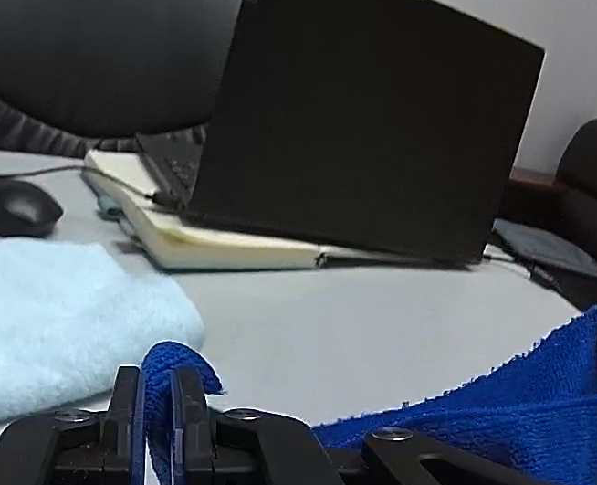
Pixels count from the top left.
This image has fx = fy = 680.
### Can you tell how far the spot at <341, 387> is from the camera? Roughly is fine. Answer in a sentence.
The spot at <341, 387> appears at a camera distance of 42 cm.

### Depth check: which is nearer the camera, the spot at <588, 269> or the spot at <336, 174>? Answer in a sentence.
Checking the spot at <588, 269> against the spot at <336, 174>, the one with less depth is the spot at <336, 174>.

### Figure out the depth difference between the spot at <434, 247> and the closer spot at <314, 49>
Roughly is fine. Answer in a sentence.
The spot at <434, 247> sits deeper in the scene than the spot at <314, 49>, by 13 cm.

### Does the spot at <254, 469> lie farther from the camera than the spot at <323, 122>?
no

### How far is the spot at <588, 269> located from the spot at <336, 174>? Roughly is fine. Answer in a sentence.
The distance separating the spot at <588, 269> and the spot at <336, 174> is roughly 179 cm.

